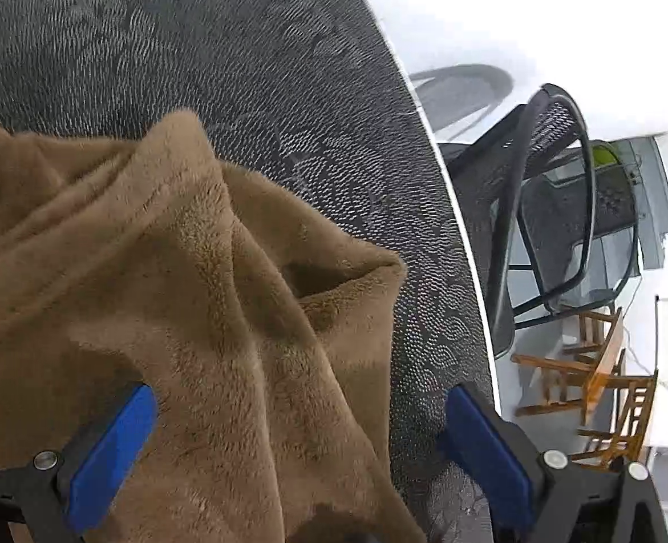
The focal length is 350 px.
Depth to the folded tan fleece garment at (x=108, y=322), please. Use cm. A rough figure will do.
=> The folded tan fleece garment at (x=108, y=322) has a depth from the camera of 10 cm.
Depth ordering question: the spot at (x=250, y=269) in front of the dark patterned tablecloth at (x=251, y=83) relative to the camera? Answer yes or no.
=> yes
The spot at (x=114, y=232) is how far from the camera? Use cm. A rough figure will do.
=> The spot at (x=114, y=232) is at a depth of 11 cm.
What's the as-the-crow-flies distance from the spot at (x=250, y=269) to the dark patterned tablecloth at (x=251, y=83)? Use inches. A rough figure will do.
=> The distance of the spot at (x=250, y=269) from the dark patterned tablecloth at (x=251, y=83) is about 5 in.
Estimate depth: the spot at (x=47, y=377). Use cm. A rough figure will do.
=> Seen from the camera, the spot at (x=47, y=377) lies at a depth of 9 cm.
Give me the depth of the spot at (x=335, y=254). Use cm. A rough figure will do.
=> The distance between the lens and the spot at (x=335, y=254) is 16 cm.
